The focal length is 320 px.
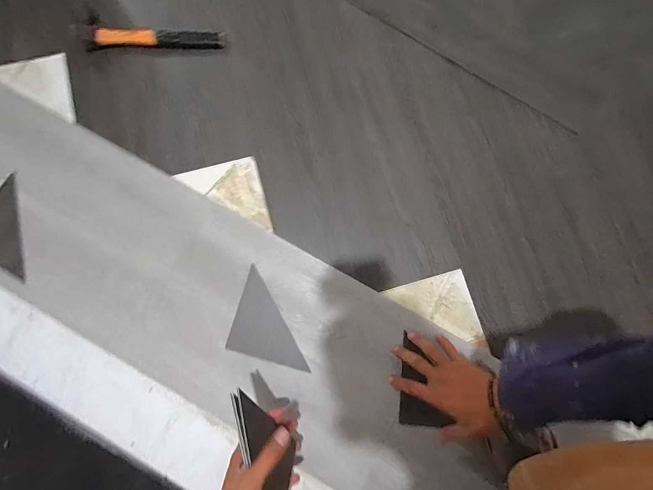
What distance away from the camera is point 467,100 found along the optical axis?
63.5 cm

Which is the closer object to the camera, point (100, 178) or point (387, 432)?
point (387, 432)

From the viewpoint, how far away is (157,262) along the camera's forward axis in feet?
1.84

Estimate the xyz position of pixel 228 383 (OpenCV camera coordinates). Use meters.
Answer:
(-0.161, 0.226, 0.522)

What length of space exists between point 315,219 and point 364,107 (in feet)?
0.82

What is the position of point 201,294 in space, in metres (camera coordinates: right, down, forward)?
(-0.216, 0.086, 0.550)

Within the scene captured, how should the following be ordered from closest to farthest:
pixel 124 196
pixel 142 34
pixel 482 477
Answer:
pixel 482 477 → pixel 124 196 → pixel 142 34

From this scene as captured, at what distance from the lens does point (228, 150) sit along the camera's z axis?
0.60m

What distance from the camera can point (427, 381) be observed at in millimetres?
478

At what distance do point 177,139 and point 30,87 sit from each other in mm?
295

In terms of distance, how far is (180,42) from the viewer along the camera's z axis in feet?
2.07

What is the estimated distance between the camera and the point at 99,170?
1.877 ft

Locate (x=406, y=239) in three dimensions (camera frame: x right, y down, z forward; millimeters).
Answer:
(145, -10, 578)

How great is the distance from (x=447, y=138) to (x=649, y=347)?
0.45m

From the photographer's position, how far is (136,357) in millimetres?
530

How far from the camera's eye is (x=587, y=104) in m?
0.69

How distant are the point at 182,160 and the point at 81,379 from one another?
0.40 metres

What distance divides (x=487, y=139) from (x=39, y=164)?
0.84 metres

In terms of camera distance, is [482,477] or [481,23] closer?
[482,477]

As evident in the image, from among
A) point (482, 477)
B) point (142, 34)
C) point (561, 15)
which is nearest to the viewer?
point (482, 477)

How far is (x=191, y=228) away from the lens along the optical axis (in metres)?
0.57

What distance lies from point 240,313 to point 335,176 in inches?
11.89

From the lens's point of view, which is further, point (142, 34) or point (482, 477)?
point (142, 34)
